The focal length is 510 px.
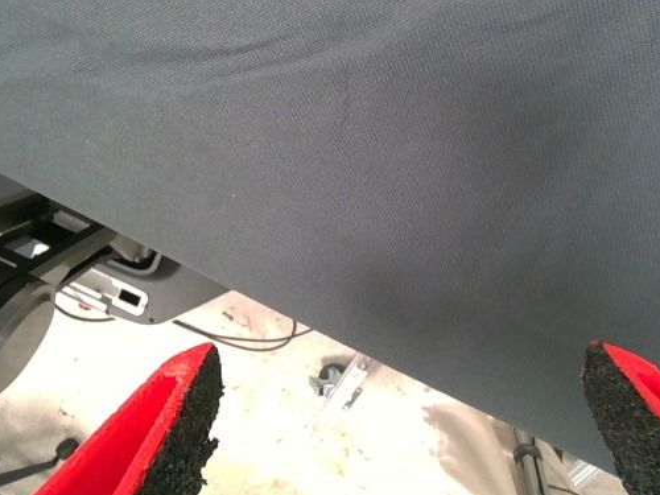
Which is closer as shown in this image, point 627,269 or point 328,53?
point 328,53

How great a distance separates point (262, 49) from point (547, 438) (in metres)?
0.20

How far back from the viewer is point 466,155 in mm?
164

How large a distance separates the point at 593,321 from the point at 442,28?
12.2 centimetres

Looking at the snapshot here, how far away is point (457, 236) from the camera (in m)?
0.18

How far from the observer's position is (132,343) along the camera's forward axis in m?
1.79

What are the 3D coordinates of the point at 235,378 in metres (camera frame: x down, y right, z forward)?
(0.466, -0.334, 1.836)

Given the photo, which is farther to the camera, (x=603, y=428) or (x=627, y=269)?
(x=627, y=269)

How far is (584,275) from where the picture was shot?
7.07 inches

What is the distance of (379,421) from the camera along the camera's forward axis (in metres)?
1.86

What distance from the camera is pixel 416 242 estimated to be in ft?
0.60

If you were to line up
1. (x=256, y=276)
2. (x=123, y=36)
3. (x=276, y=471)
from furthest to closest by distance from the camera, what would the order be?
(x=276, y=471)
(x=256, y=276)
(x=123, y=36)

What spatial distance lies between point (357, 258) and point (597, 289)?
9.0cm

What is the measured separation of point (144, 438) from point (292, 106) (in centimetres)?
11.7

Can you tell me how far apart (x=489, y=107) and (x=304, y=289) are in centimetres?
9.5

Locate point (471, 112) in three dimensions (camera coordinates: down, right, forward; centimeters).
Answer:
(-4.2, 4.5, 15.7)

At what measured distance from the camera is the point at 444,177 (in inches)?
6.65

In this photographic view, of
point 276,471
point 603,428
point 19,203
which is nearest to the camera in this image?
point 603,428

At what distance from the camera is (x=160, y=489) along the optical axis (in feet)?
0.24

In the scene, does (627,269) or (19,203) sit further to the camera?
(19,203)

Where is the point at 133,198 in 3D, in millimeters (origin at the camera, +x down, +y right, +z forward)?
(-18, -72, 189)

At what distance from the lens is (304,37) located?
6.01 inches

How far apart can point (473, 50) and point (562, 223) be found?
0.220ft
